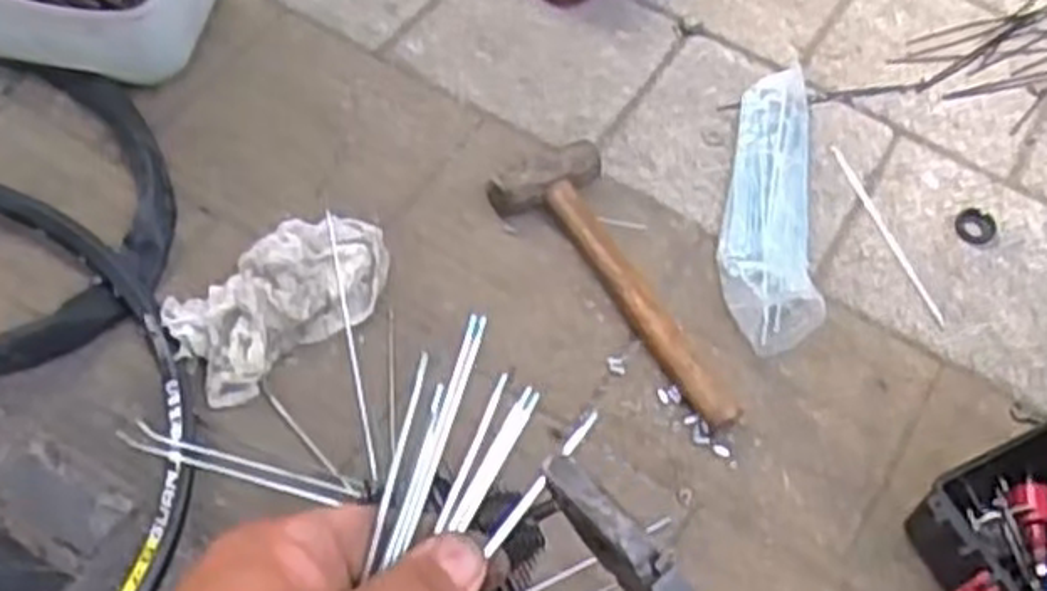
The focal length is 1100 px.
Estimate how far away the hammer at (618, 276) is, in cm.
100.0
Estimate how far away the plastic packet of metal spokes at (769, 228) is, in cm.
107.6
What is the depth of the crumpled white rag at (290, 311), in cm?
95.1
